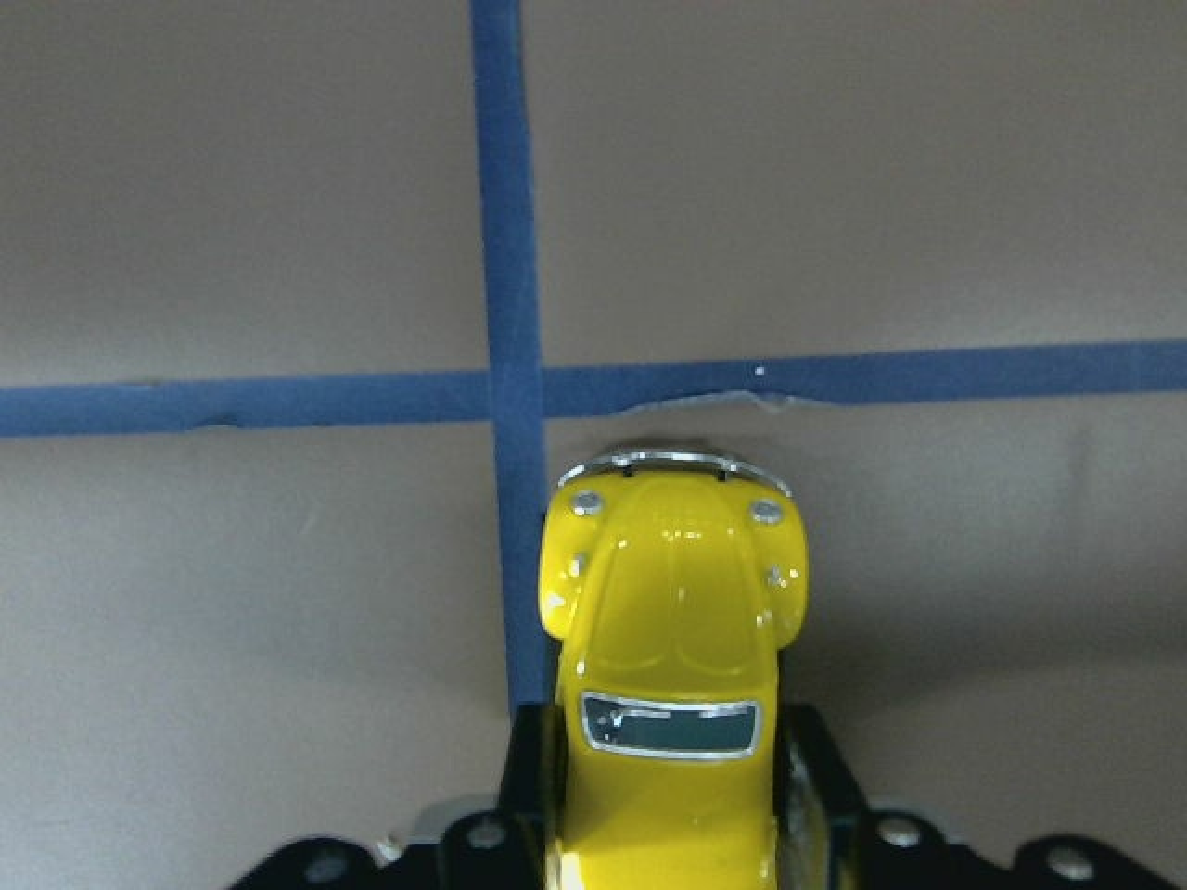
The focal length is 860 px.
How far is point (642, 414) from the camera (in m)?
0.167
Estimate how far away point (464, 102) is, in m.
0.160
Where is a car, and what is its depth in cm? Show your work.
Position in the image: (674, 551)
Opposite edges: (559, 669), (778, 669)
Apparent span = 778 - 559 = 219 px
Physical span ≈ 3.4 cm
Distance = focal length · physical span / apparent span = 860 · 3.4 / 219 = 13.4 cm
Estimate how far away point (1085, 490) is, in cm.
16.8
